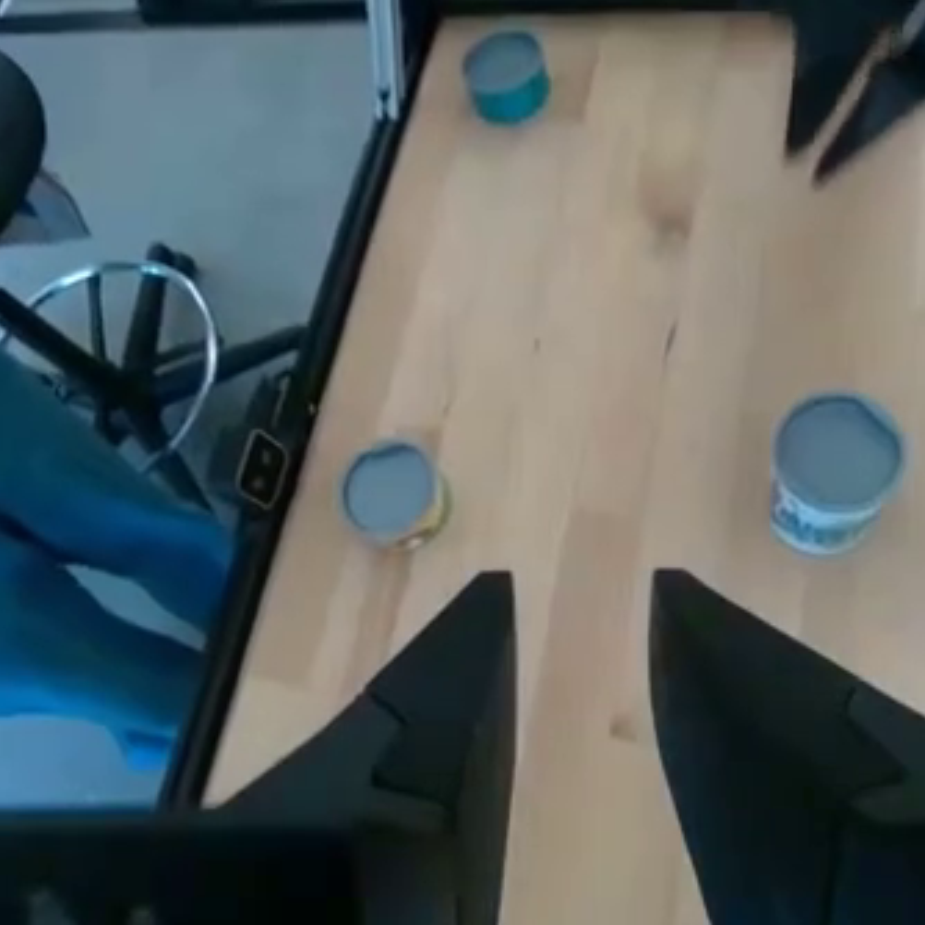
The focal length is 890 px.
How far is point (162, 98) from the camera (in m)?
2.008
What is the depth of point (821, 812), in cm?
6.4
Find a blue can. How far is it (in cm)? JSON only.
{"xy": [508, 65], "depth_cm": 66.7}
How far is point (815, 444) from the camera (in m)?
0.450
